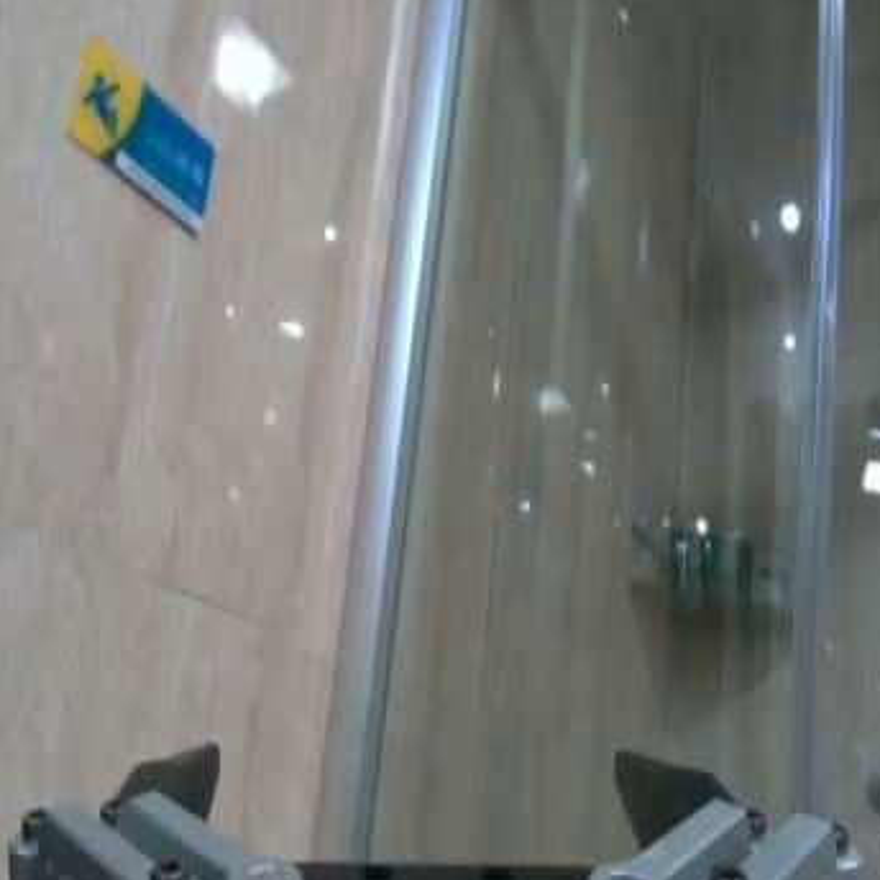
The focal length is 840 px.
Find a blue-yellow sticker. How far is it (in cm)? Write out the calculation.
Position in the image: (124, 121)
Endpoints: (118, 168), (171, 108)
Span in pixels = √((171 − 118)² + (168 − 108)²) = 80 px
True span ≈ 5.8 cm
Depth = focal length × true span ÷ span in pixels = 840 × 5.8 ÷ 80 = 60.9 cm
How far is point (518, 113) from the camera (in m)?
0.88
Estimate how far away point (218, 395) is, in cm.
64.4
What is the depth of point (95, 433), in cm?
56.0
